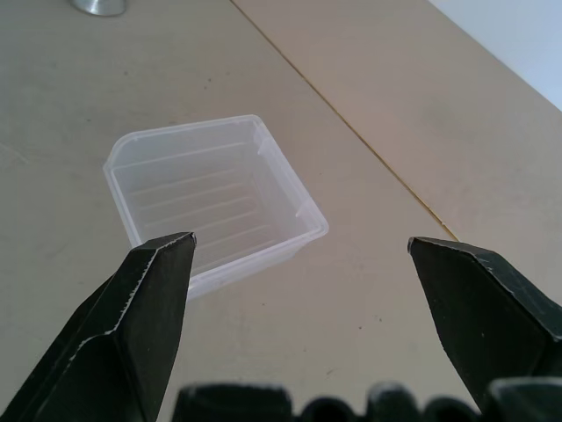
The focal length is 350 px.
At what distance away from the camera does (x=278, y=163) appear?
282 millimetres

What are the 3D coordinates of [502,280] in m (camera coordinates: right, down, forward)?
(0.044, 0.014, 0.068)

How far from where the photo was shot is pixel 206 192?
0.250m

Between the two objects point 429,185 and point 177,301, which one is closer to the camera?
point 177,301

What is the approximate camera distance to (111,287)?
66mm

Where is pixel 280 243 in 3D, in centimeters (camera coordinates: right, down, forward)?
(0.3, 2.3, 24.0)

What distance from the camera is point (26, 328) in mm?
174

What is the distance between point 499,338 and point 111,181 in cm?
22.8

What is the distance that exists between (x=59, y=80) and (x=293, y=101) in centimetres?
19.8

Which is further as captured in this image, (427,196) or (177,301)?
(427,196)

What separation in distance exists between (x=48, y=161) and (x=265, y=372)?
7.53 inches

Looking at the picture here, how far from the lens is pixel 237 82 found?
32.8 cm

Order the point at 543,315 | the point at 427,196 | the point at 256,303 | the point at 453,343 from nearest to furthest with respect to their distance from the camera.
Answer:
the point at 543,315
the point at 453,343
the point at 256,303
the point at 427,196

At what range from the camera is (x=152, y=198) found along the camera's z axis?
232 mm

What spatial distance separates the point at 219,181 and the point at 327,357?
0.463 ft

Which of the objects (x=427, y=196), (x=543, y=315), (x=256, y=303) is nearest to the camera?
(x=543, y=315)

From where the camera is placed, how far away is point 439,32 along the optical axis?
1.856 feet

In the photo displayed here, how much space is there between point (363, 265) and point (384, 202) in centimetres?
7.4

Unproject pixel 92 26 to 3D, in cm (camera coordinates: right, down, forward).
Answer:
(-16.4, -16.4, 30.8)

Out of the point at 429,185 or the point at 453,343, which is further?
the point at 429,185

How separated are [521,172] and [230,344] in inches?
15.46

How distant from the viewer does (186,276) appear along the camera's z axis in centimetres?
9.7

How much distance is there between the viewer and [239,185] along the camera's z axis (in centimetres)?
26.2
